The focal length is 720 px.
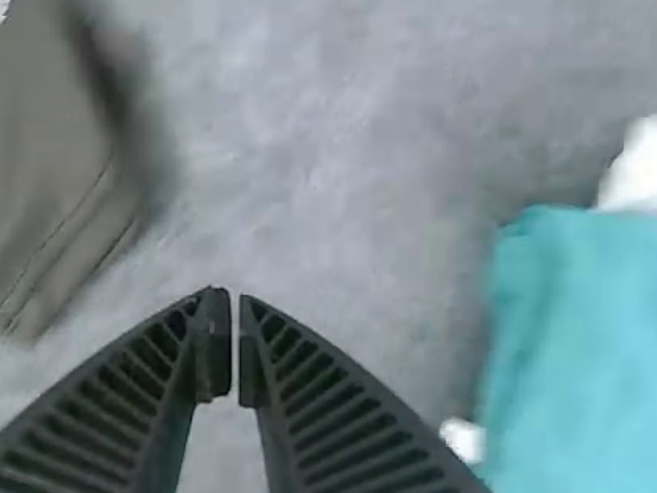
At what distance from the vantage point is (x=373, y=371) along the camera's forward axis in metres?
0.29

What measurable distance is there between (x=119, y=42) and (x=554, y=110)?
16.7 cm

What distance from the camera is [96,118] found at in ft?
0.82

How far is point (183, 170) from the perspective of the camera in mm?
261

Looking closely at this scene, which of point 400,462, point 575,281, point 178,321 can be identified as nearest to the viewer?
point 400,462

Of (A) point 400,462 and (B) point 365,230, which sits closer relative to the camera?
(A) point 400,462

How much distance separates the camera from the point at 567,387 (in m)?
0.26

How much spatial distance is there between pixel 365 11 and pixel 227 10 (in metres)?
0.05

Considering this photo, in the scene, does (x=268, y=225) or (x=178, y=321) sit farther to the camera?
(x=268, y=225)

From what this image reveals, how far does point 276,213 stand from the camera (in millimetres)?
271

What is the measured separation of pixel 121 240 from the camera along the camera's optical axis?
0.26 m

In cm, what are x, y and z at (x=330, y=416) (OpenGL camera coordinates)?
(0.0, -2.3, -10.2)

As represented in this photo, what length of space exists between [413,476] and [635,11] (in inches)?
9.89

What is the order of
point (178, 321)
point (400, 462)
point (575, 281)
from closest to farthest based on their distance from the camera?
point (400, 462), point (178, 321), point (575, 281)

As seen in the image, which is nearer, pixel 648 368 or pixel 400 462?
pixel 400 462

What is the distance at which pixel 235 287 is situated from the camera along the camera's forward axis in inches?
10.76

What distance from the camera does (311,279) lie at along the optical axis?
27.8cm

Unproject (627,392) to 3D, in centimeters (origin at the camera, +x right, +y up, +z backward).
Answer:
(10.5, -5.1, -27.3)

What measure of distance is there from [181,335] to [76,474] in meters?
0.04

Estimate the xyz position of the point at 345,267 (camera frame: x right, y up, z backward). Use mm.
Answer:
(6, -8, -280)

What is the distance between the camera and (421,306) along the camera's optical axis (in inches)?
11.35

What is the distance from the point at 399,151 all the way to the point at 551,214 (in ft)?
0.19

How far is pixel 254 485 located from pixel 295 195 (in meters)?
0.11
